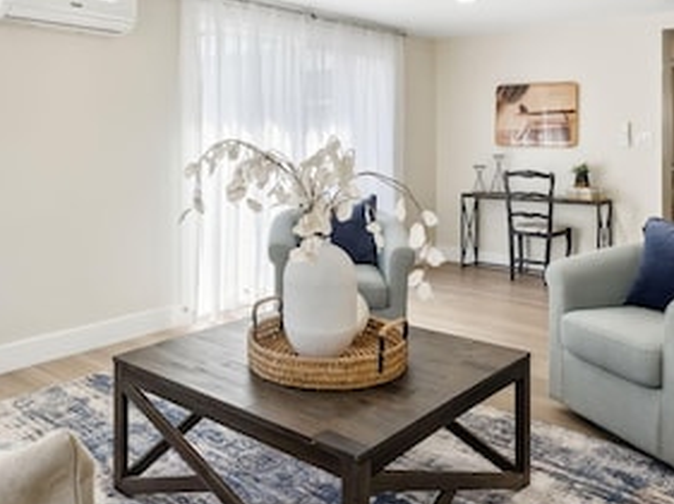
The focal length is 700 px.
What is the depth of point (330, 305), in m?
2.076
